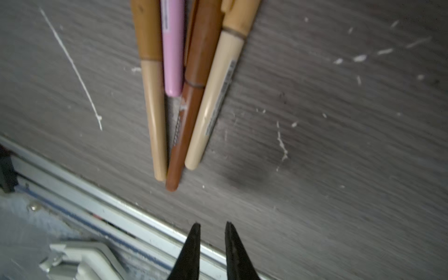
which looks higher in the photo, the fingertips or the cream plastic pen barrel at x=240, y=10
the cream plastic pen barrel at x=240, y=10

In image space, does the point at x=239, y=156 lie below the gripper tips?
no

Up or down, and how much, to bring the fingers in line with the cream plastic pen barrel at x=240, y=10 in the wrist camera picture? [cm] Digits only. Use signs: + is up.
10.4

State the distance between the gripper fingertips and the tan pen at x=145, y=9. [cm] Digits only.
11.7

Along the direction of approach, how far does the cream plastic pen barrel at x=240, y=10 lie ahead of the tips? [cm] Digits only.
2.1

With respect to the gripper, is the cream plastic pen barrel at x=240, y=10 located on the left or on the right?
right

